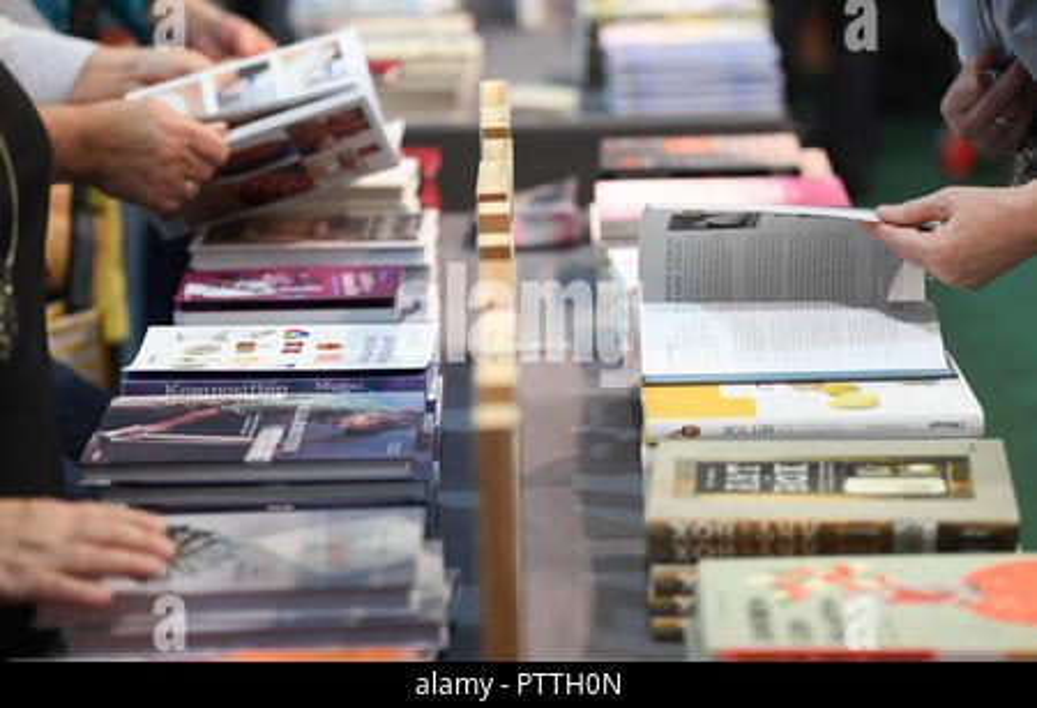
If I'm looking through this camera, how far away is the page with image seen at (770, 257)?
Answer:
Approx. 5.1 feet.
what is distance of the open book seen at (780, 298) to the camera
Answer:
Approx. 5.2 feet.
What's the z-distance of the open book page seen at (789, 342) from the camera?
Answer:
Approx. 5.0 feet.
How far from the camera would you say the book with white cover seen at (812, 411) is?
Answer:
Approx. 4.7 feet.
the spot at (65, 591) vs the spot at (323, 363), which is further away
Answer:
The spot at (323, 363).
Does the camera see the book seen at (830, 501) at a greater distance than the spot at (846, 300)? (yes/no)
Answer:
No.
